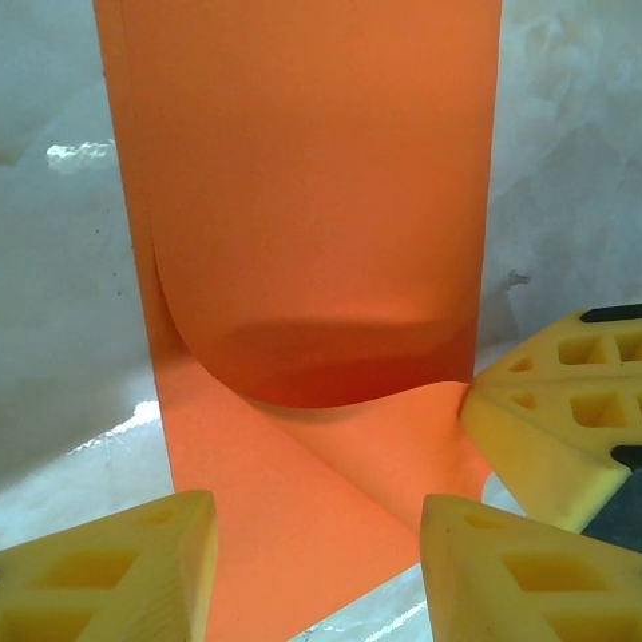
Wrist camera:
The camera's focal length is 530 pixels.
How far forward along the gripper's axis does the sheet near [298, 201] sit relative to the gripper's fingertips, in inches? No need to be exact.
About 2 in, forward only.

